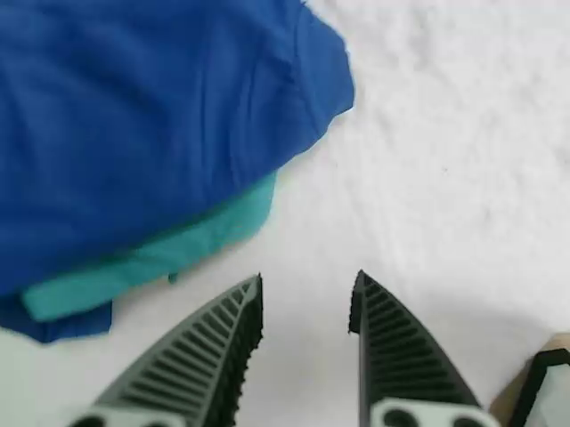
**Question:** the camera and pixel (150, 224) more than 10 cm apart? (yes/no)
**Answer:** Yes.

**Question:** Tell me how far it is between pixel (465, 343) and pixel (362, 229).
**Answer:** Approx. 8.1 cm.

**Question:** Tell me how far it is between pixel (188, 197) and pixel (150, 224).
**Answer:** Approx. 2.3 cm.

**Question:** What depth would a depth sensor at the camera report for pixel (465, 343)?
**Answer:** Approx. 21.4 cm.

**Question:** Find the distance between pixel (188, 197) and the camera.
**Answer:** Approx. 19.9 cm.

